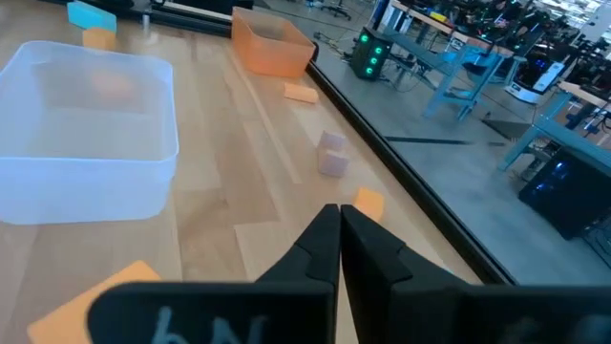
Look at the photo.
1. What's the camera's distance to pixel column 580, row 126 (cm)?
Somewhere near 276.4cm.
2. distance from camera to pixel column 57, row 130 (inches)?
That's 12.0in.
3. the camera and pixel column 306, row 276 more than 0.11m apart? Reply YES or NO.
NO
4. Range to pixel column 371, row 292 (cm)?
About 7.0cm from the camera.
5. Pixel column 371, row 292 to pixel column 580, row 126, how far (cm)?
They're about 368.7cm apart.
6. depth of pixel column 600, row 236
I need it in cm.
The camera is 262.4cm from pixel column 600, row 236.
